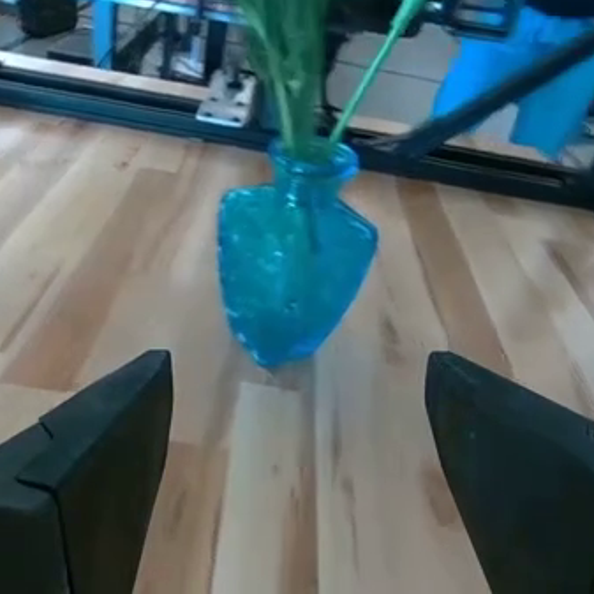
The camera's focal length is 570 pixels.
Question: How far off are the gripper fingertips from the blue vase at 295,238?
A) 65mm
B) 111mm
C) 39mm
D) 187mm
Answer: D)

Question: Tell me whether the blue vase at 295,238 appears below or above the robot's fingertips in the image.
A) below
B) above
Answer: B)

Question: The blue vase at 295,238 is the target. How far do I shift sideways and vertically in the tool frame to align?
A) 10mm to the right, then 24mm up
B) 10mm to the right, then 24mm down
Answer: B)

